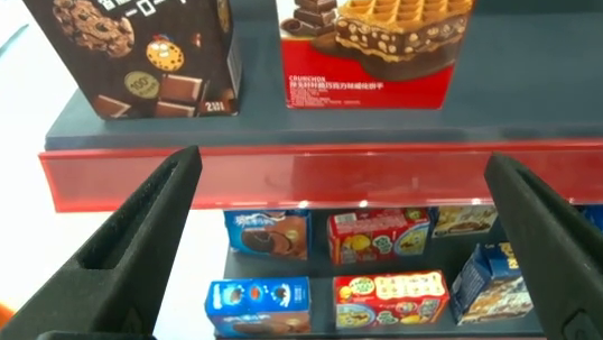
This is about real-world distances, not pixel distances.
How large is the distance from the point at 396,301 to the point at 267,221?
0.695 feet

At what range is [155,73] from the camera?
0.680 feet

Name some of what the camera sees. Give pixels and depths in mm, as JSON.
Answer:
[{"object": "brown cookie box", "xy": [140, 44], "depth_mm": 193}, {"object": "red wafer box", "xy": [376, 38], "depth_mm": 191}]

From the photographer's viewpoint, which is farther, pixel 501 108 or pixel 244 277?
pixel 244 277

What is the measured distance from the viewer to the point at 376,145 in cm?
21.2

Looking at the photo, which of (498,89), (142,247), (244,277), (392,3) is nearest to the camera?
(142,247)

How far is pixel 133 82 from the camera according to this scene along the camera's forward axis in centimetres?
21.1

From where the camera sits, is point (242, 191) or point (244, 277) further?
point (244, 277)

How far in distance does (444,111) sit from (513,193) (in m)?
0.129

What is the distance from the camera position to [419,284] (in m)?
0.465

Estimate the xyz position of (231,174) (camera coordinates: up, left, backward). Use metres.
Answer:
(-0.003, 0.042, -0.222)

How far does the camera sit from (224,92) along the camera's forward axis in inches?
8.66

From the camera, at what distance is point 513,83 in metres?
0.239

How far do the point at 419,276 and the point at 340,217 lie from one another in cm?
13.5

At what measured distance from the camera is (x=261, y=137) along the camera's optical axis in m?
0.220

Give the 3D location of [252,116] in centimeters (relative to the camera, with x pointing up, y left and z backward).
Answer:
(3.3, 3.0, -22.8)

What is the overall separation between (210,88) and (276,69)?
0.057 metres

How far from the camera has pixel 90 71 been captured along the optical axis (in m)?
0.205
